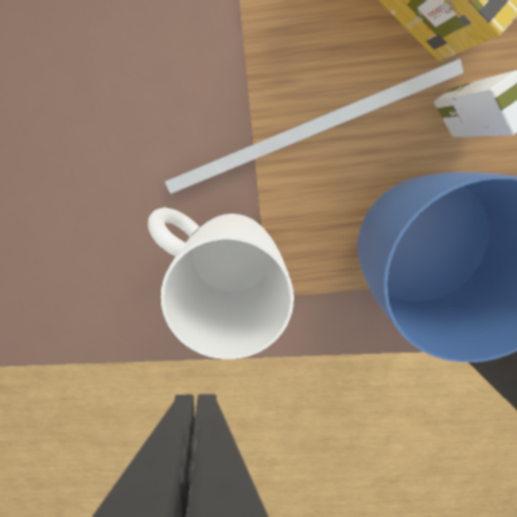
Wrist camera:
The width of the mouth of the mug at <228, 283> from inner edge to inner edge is 7.4 centimeters.
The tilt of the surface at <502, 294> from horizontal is 85°.
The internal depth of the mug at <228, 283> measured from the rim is 9.3 centimeters.
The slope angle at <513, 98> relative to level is 0°.
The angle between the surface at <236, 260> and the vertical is 90°.
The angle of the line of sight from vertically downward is 17°.
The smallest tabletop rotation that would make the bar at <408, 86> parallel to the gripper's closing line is 23°.
